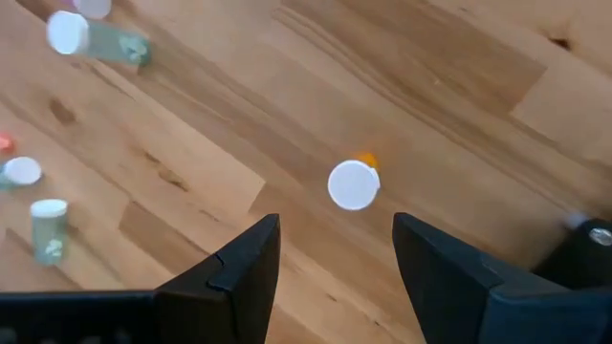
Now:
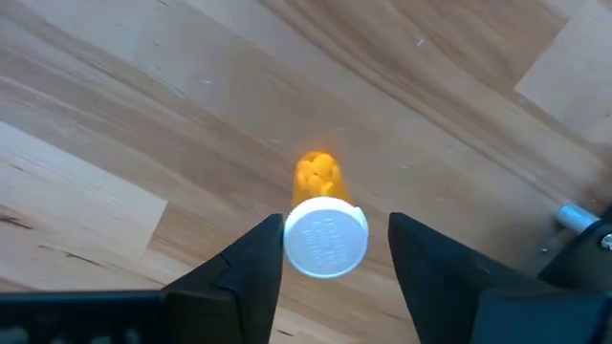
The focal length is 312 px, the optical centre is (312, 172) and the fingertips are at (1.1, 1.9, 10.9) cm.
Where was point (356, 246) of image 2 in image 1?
[368, 191]
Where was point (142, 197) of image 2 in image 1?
[250, 175]
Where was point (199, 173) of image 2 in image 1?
[287, 162]
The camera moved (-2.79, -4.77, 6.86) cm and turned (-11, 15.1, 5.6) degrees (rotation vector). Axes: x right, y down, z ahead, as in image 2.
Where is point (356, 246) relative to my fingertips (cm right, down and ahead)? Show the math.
In image 1: (368, 191)
Lens distortion: small
Corrected for the turn = (368, 191) rotated by (11, -15.1, -5.6) degrees = (284, 129)
Shift in y = 129 - 246 = -117 px
Pixels from centre = 129 - 172 = -43 px
Depth = (focal length · move down - pixels from centre · move ahead) / shift = (312 · (-4.77) - (-43) · 6.86) / (-117) = (-1488.24 - (-294.98)) / (-117) = -1193.26 / (-117) = 10.2 cm
Right of the camera = (x - centre x) · depth / focal length = (356 - 312) · 10.2 / 312 = 1.4 cm
Down from the camera = (y - centre y) · depth / focal length = (246 - 172) · 10.2 / 312 = 2.4 cm
Offset = (right, down, depth) - fingertips = (1.4, 2.4, 10.2) - (1.1, 1.9, 10.9) = (0.3, 0.5, -0.7) cm
Between the fingers? yes
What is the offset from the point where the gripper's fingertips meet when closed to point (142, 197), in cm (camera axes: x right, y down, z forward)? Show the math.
In image 1: (250, 175)
Lens distortion: small
Corrected for the turn = (250, 175) rotated by (11, -15.1, -5.6) degrees = (153, 123)
Shift in y = 123 - 197 = -74 px
Pixels from centre = 123 - 172 = -49 px
Depth = (focal length · move down - pixels from centre · move ahead) / shift = (312 · (-4.77) - (-49) · 6.86) / (-74) = (-1488.24 - (-336.14)) / (-74) = -1152.1 / (-74) = 15.6 cm
Right of the camera = (x - centre x) · depth / focal length = (142 - 312) · 15.6 / 312 = -8.5 cm
Down from the camera = (y - centre y) · depth / focal length = (197 - 172) · 15.6 / 312 = 1.2 cm
Offset = (right, down, depth) - fingertips = (-8.5, 1.2, 15.6) - (1.1, 1.9, 10.9) = (-9.6, -0.7, 4.7) cm
Between the fingers? no
